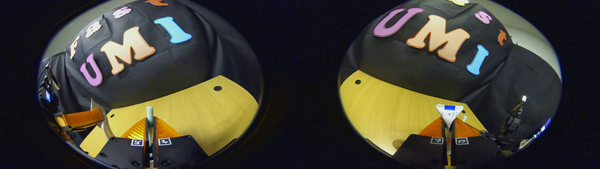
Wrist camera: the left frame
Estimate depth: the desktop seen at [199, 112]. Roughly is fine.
About 235 mm.
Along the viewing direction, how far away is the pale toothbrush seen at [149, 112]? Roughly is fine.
About 131 mm.
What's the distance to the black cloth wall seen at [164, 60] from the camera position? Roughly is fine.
About 440 mm.
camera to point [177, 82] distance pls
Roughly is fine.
About 474 mm.
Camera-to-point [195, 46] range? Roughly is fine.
About 358 mm.
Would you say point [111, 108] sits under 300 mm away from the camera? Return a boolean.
False
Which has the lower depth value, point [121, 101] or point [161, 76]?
Point [161, 76].
